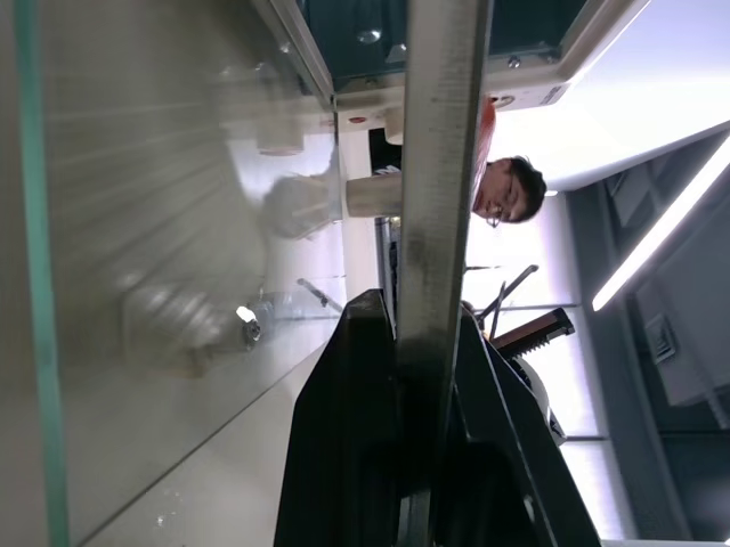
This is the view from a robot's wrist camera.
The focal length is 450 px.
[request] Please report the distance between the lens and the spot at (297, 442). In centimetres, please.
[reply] Around 6.1 cm.
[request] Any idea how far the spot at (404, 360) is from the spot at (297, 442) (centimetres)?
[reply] Around 1.8 cm.
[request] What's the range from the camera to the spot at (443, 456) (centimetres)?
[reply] Around 6.3 cm.
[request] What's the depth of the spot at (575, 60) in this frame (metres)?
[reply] Around 0.269 m.
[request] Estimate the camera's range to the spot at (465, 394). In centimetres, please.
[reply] Around 6.2 cm.
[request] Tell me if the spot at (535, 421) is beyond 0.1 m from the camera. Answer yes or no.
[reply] No.
